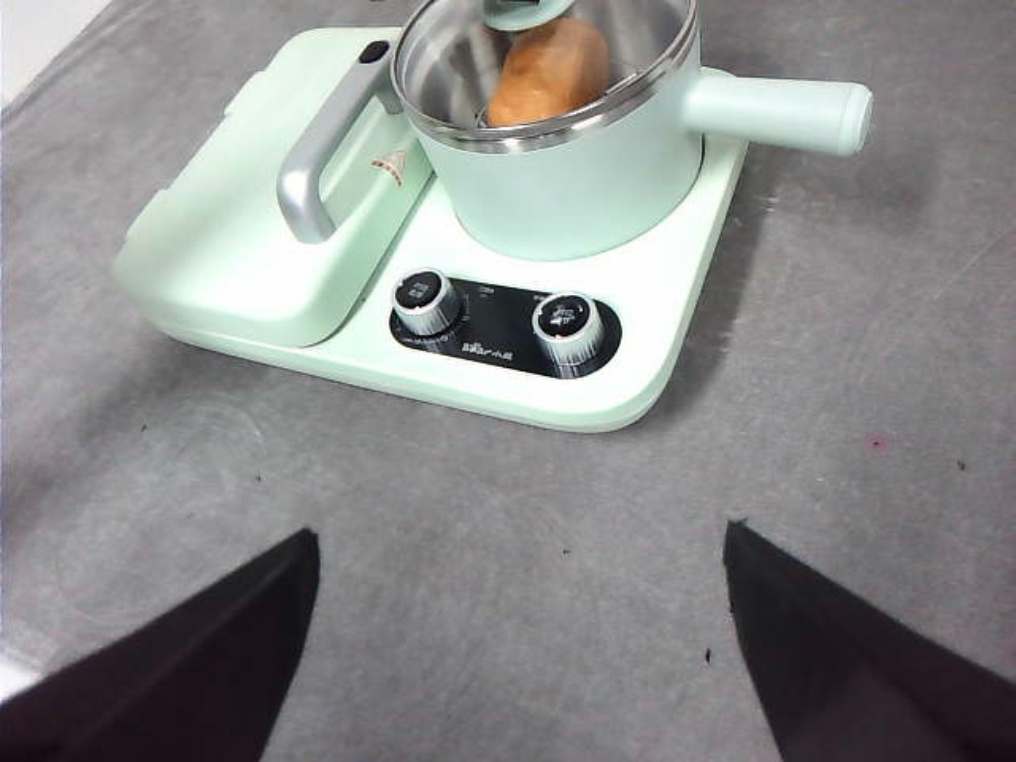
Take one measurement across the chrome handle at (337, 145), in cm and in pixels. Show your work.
True span ≈ 12.2 cm
Edge pixels: (292, 229), (389, 49)
Span in the image = √((389 − 292)² + (229 − 49)²) = 204 px
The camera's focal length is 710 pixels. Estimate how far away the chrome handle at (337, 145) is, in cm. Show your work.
Depth = focal length × true span ÷ span in the image = 710 × 12.2 ÷ 204 = 42.5 cm
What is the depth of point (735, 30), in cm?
55.4
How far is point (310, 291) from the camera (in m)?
0.395
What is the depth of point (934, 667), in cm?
7.8
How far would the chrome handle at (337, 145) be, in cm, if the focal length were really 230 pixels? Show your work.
Depth = focal length × true span ÷ span in the image = 230 × 12.2 ÷ 204 = 13.8 cm
